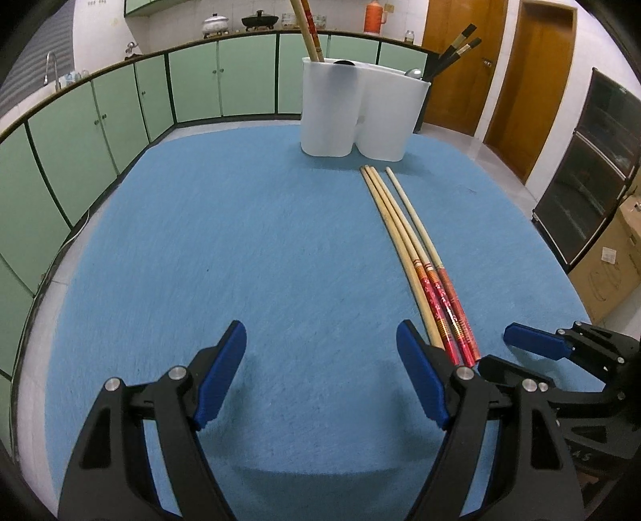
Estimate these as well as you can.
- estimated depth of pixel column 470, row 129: 216.4 centimeters.
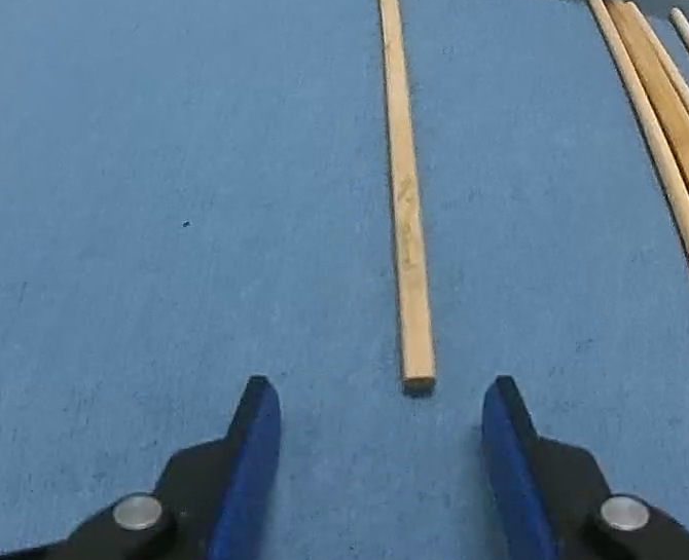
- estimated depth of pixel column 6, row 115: 18.5 centimeters.
